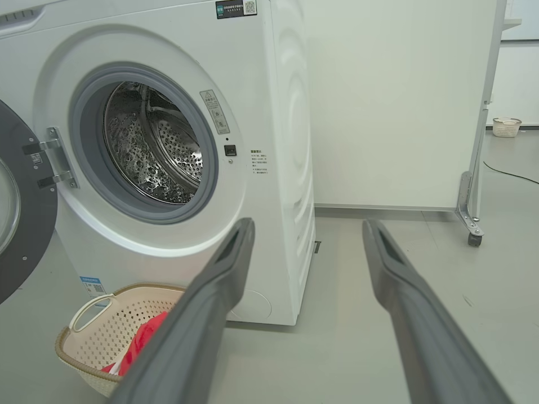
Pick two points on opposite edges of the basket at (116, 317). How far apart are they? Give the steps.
Physical size ≈ 22.3 cm
Opposite edges: (78, 372), (142, 283)
Apparent size = √((142 − 78)² + (372 − 283)²) = 110 px
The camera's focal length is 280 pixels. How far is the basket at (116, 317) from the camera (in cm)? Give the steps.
Depth = focal length × physical size / apparent size = 280 × 22.3 / 110 = 56.8 cm
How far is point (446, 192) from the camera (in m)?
1.065
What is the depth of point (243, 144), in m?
0.486
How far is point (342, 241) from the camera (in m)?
1.026
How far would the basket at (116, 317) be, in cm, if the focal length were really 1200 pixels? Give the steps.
Depth = focal length × physical size / apparent size = 1200 × 22.3 / 110 = 243.3 cm
